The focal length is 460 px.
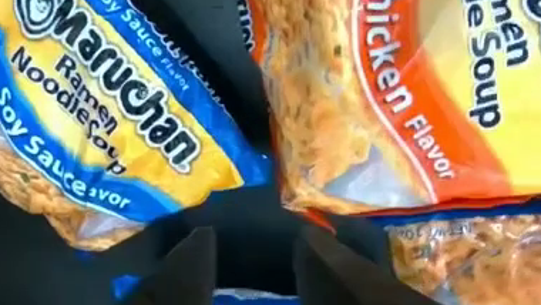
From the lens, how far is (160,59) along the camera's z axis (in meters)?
0.170

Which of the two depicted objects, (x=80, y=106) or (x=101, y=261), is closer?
(x=80, y=106)

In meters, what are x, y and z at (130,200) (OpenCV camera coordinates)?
(-0.058, 0.020, 0.187)

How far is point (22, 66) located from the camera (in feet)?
0.558

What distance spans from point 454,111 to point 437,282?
0.204 ft

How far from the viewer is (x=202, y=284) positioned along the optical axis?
8.0 cm

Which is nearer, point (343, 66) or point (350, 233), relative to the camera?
point (343, 66)

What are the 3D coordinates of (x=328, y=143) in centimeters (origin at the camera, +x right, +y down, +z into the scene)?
(2.0, -0.3, 16.8)

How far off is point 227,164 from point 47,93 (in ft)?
0.242

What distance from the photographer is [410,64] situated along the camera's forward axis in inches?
6.03

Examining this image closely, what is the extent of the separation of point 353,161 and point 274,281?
0.087 m

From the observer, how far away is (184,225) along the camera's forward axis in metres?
0.228

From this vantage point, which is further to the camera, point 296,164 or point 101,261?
point 101,261

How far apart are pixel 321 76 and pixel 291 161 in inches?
1.29

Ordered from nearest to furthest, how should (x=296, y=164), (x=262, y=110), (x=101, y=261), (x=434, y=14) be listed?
(x=434, y=14) < (x=296, y=164) < (x=262, y=110) < (x=101, y=261)

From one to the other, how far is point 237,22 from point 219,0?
11mm

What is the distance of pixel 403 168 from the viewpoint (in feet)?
0.541

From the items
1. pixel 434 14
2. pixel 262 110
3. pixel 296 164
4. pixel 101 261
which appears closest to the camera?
pixel 434 14

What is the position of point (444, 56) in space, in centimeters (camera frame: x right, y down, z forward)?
(5.3, -2.9, 15.2)

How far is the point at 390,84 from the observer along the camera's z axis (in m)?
0.156

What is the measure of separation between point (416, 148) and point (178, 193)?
0.090m

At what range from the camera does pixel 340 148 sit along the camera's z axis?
168 millimetres

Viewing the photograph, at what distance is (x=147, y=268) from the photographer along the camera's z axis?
0.241 metres
